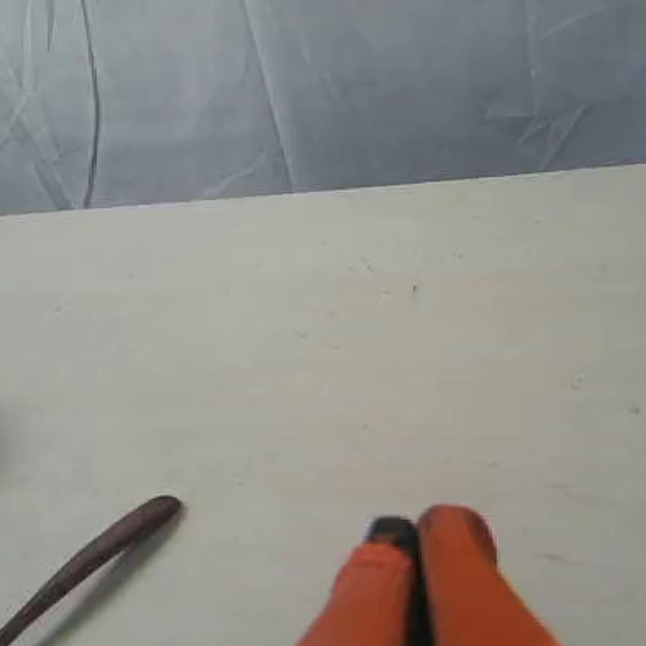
Q: How far in the gripper's pointing direction does the dark handle located at column 156, row 512 lie beyond the fingertips? [cm] Leave out the unit.
A: 23.3
Q: I need to line up with the dark handle located at column 156, row 512. How far sideways? [cm] Leave out the unit. Positive means left.
A: +11.8
